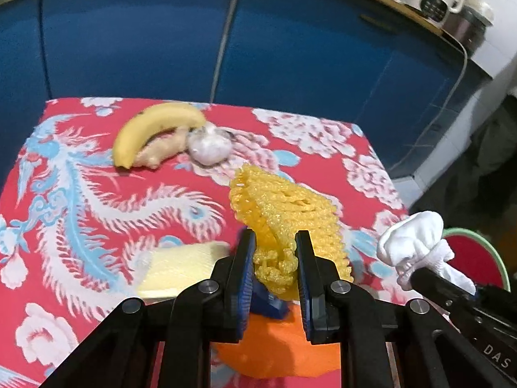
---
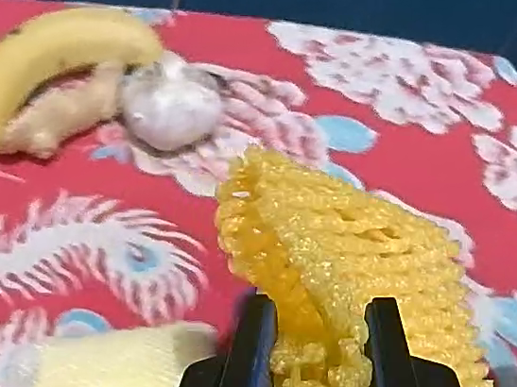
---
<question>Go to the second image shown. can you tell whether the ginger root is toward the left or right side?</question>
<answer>Left</answer>
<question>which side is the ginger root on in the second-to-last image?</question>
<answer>Left</answer>
